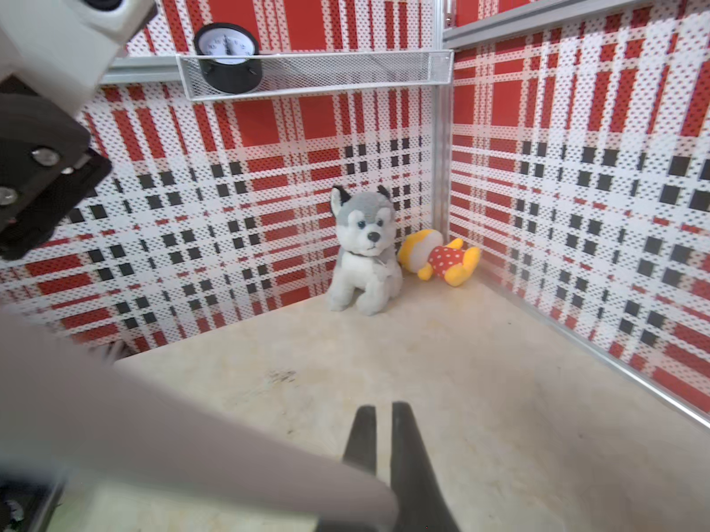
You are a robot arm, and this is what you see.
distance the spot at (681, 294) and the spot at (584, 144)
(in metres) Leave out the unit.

0.237

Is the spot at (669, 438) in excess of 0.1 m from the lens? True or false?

true

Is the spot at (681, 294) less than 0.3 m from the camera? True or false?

false

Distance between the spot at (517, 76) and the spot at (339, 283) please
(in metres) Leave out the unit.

0.482

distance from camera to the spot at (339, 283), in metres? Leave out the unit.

0.613

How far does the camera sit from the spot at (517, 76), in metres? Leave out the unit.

0.495

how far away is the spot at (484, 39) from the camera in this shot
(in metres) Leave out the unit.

0.508

